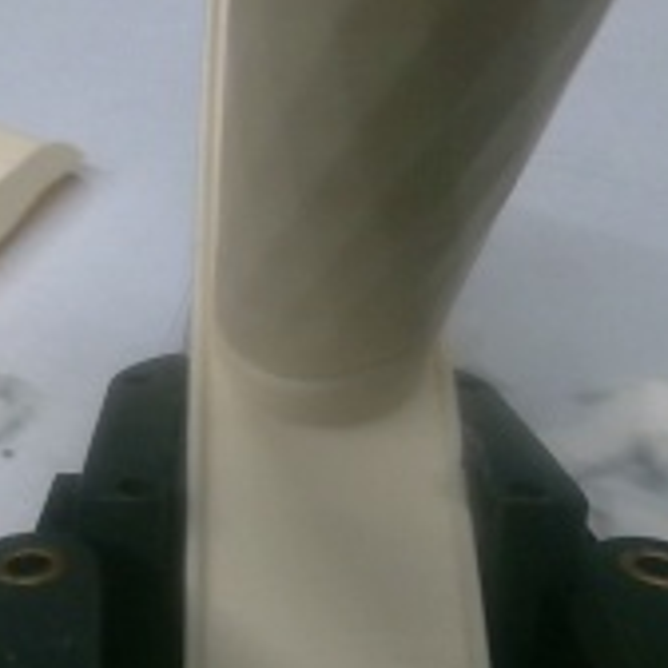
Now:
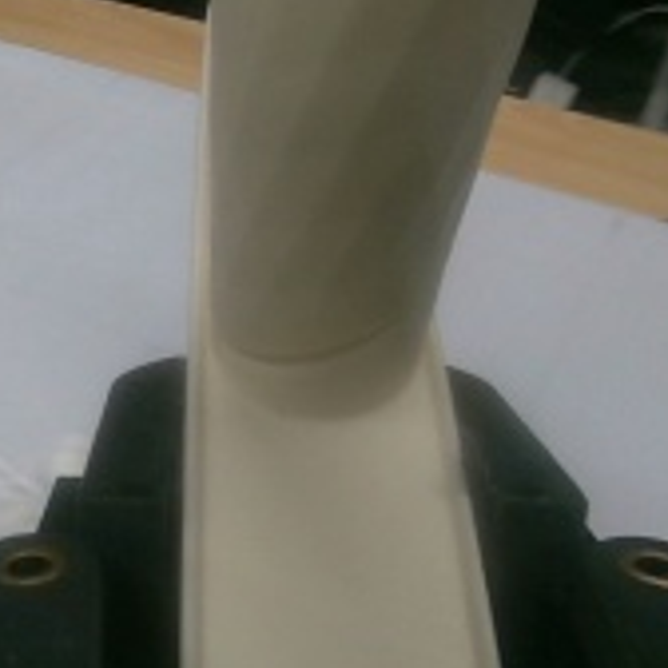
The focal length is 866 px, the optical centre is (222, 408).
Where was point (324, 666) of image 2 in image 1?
moved
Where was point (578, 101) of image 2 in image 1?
out of view
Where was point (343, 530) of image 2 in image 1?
moved
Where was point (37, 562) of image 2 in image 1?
on the gripper
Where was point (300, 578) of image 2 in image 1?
moved
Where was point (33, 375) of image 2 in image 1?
[531, 273]
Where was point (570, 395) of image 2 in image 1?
out of view
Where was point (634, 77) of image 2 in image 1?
out of view
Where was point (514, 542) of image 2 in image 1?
on the gripper
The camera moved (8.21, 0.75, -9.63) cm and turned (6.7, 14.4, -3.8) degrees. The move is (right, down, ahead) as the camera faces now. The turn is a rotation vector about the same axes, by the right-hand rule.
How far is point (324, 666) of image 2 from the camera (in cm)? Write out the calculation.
In image 1: it moved, so can't triangulate
Estimated depth ≈ 7.3 cm
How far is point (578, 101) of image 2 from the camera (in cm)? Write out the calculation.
In image 1: out of view, so can't triangulate
Estimated depth ≈ 162.3 cm
